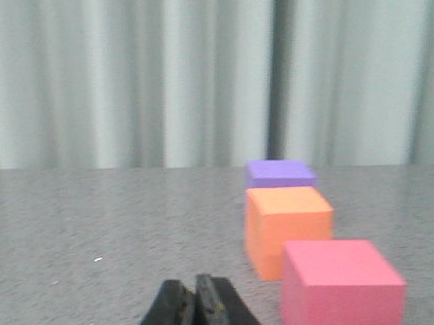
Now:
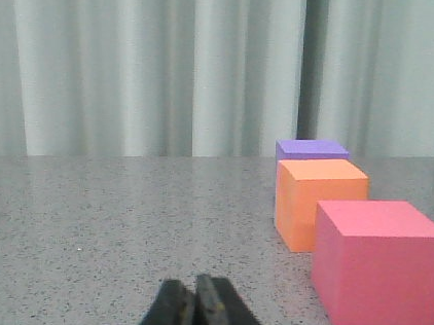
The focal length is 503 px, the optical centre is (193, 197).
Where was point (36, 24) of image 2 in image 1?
[4, 37]
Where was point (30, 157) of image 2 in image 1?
[0, 172]
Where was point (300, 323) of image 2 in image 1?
out of view
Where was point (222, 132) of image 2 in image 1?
[194, 142]
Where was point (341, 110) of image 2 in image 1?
[310, 120]
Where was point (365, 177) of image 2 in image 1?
[330, 209]
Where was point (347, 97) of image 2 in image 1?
[315, 107]
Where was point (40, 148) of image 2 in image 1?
[10, 161]
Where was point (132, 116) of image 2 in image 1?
[104, 128]
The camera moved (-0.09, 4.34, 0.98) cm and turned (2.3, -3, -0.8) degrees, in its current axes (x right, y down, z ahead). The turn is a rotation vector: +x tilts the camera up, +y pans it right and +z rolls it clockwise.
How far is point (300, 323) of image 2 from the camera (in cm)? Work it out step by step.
Same point in image 1: out of view, so can't triangulate
Depth by eye ≈ 30.7 cm
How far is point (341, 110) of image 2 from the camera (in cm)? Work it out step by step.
Same point in image 1: (310, 120)
Lens distortion: small
With the camera's turn undone = (310, 120) rotated by (-2.3, 3, 0.8) degrees = (338, 141)
Disparity in y = 141 − 110 = 31 px
Pixels from centre = 141 − 197 = -56 px
Depth = (focal length × move down − pixels from centre × move ahead) / disparity = (503 × 4.34 − (-56) × 0.98) / 31 = (2183.02 − (-54.88)) / 31 = 2237.9 / 31 = 72.2 cm
